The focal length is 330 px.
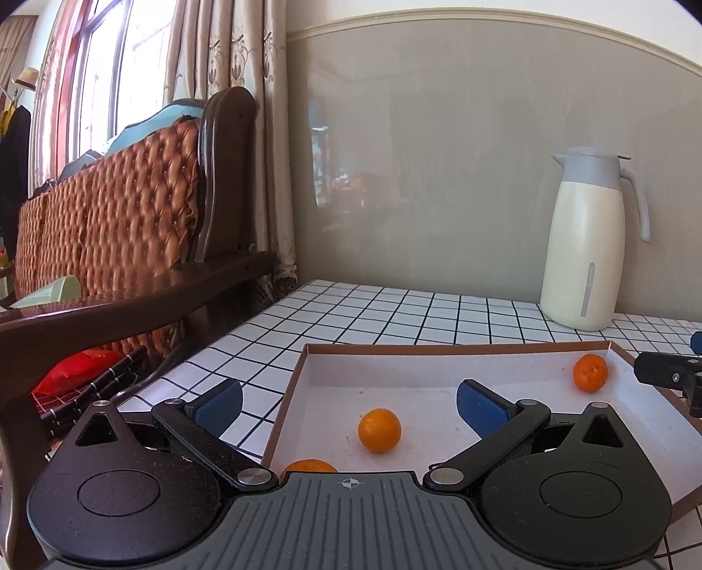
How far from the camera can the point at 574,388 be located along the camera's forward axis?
0.891ft

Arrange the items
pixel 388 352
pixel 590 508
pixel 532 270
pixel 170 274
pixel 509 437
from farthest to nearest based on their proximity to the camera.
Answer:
pixel 532 270 → pixel 170 274 → pixel 388 352 → pixel 509 437 → pixel 590 508

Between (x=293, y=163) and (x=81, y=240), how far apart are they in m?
0.64

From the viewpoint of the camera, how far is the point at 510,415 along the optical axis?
9.1 cm

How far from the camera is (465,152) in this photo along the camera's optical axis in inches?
20.23

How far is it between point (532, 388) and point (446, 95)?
50.3 cm

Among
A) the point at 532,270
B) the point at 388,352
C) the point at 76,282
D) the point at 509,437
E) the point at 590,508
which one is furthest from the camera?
the point at 76,282

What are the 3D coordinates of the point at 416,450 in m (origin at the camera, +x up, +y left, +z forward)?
(-0.109, -0.048, 0.222)

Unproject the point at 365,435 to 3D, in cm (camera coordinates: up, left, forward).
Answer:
(-9.2, -1.0, 21.6)

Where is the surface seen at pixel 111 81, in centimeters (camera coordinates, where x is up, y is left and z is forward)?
(94.7, 102.7, 87.2)

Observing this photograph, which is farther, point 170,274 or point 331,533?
point 170,274

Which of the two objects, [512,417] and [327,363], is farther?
[327,363]

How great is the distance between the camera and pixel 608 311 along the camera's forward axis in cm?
38.6

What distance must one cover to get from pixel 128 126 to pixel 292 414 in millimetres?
878

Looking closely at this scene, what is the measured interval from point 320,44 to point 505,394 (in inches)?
27.67

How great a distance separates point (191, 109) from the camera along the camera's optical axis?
54.4 cm

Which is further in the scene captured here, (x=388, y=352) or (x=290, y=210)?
(x=290, y=210)

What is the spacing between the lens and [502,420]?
0.10 meters

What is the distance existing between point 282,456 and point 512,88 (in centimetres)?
63.2

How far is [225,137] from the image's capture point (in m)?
0.50

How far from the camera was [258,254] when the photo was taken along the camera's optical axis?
0.58 metres

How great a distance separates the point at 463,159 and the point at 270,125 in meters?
0.37

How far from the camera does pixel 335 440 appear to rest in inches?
9.26
